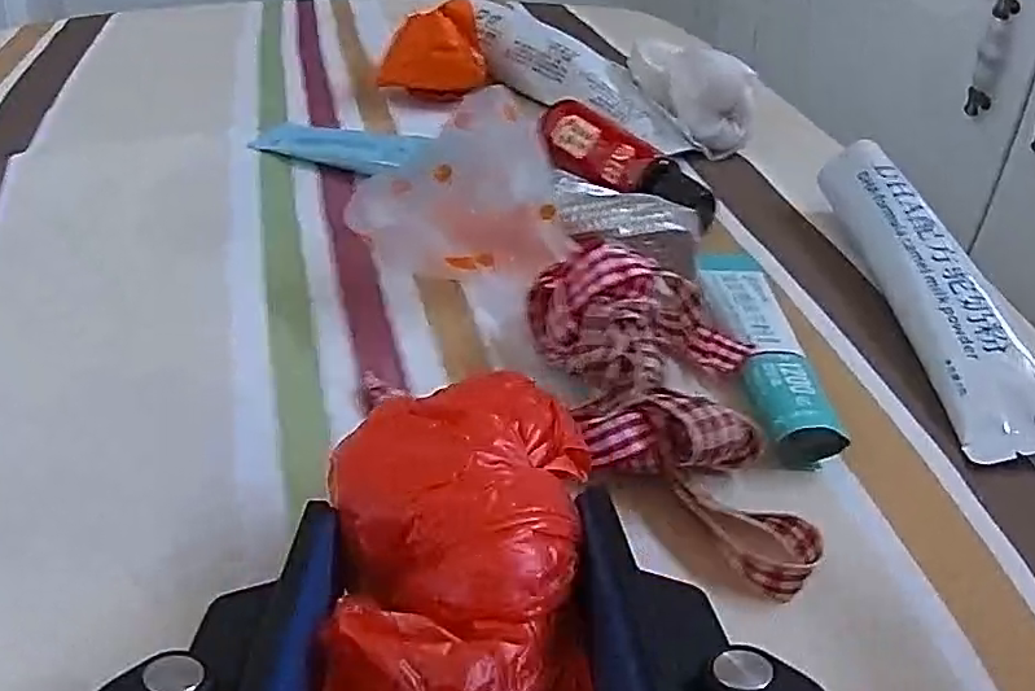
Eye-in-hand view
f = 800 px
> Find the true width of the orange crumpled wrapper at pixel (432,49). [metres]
about 0.043 m
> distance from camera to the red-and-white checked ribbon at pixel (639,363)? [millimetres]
about 168 mm
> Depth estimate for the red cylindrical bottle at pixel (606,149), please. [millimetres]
about 256 mm
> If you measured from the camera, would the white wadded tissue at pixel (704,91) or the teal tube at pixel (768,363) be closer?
the teal tube
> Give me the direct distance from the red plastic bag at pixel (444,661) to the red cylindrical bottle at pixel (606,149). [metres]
about 0.201 m
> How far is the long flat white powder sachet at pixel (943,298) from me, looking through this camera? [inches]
about 8.0 in
